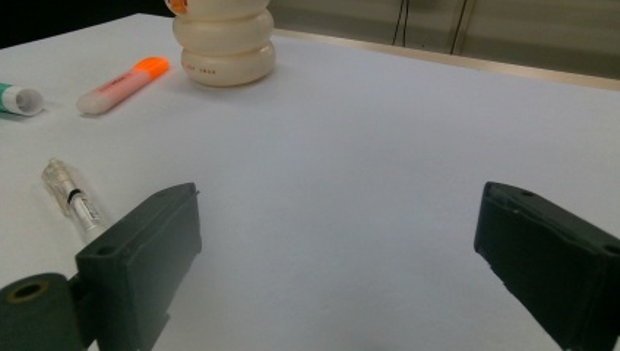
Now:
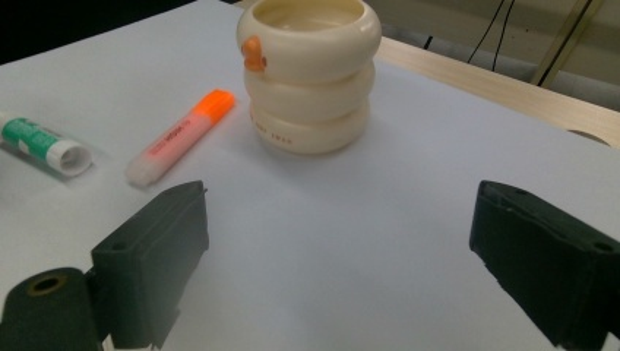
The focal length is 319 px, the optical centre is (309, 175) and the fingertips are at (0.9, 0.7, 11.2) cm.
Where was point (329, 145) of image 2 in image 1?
[246, 76]
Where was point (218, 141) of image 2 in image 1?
[157, 87]
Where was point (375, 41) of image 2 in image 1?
out of view
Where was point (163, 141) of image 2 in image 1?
[109, 84]
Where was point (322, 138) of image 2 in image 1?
[239, 68]
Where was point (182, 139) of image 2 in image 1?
[126, 84]
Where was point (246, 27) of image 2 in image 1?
out of view
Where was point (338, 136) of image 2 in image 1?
[251, 66]
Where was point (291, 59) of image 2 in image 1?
out of view
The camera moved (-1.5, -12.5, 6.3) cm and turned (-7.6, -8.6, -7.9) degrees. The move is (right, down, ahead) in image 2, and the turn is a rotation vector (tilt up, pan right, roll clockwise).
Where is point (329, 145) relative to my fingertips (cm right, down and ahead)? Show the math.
Same point in image 1: (246, 76)
Lens distortion: small
With the camera's turn undone = (246, 76) rotated by (7.6, 8.6, 7.9) degrees = (310, 24)
Parallax in y = 24 - 145 = -121 px
Pixels from centre = 24 - 175 = -151 px
Depth = (focal length * move down - pixels from centre * move ahead) / parallax = (319 * (-12.5) - (-151) * 6.3) / (-121) = (-3987.5 - (-951.3)) / (-121) = -3036.2 / (-121) = 25.1 cm
Right of the camera = (x - centre x) * depth / focal length = (329 - 309) * 25.1 / 319 = 1.6 cm
Down from the camera = (y - centre y) * depth / focal length = (145 - 175) * 25.1 / 319 = -2.4 cm
From the fingertips = (right, down, depth) - fingertips = (1.6, -2.4, 25.1) - (0.9, 0.7, 11.2) = (0.7, -3.1, 13.9) cm
Between the fingers? no
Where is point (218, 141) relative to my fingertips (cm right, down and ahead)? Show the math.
Same point in image 1: (157, 87)
Lens distortion: small
With the camera's turn undone = (157, 87) rotated by (7.6, 8.6, 7.9) degrees = (222, 29)
Parallax in y = 29 - 141 = -112 px
Pixels from centre = 29 - 175 = -146 px
Depth = (focal length * move down - pixels from centre * move ahead) / parallax = (319 * (-12.5) - (-146) * 6.3) / (-112) = (-3987.5 - (-919.8)) / (-112) = -3067.7 / (-112) = 27.4 cm
Right of the camera = (x - centre x) * depth / focal length = (218 - 309) * 27.4 / 319 = -7.8 cm
Down from the camera = (y - centre y) * depth / focal length = (141 - 175) * 27.4 / 319 = -2.9 cm
From the fingertips = (right, down, depth) - fingertips = (-7.8, -2.9, 27.4) - (0.9, 0.7, 11.2) = (-8.7, -3.6, 16.2) cm
Between the fingers? no
